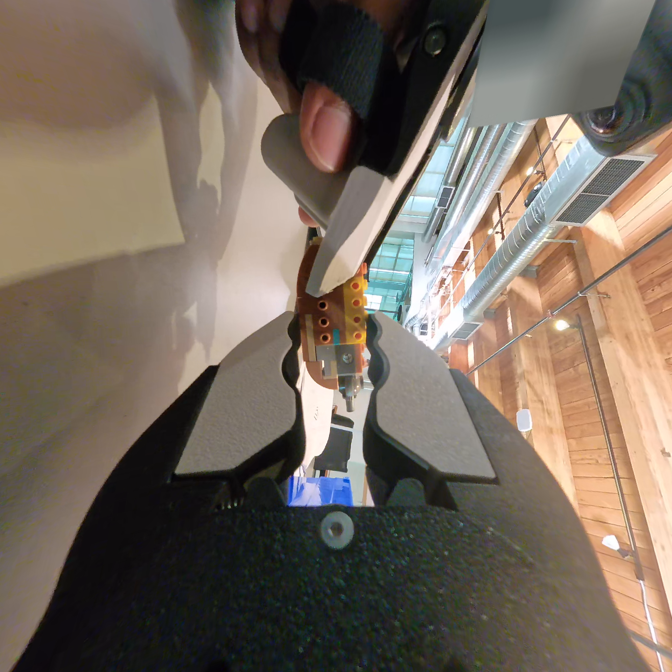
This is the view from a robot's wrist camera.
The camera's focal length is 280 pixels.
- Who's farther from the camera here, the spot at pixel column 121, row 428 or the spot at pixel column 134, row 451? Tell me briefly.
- The spot at pixel column 121, row 428, I'd say.
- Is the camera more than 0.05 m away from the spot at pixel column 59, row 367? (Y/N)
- Y.
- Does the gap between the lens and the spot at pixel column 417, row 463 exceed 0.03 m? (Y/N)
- Y.
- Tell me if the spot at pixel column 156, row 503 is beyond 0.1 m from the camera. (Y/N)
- N.
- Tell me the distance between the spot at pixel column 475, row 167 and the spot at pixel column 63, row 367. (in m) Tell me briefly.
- Roughly 6.12 m in a straight line.
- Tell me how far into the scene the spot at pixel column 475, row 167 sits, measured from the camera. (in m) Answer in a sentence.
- I'd estimate 4.85 m.
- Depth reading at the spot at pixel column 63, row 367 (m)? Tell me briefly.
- 0.08 m from the camera.
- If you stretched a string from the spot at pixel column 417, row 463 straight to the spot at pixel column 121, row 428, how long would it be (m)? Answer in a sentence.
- They're about 0.11 m apart.
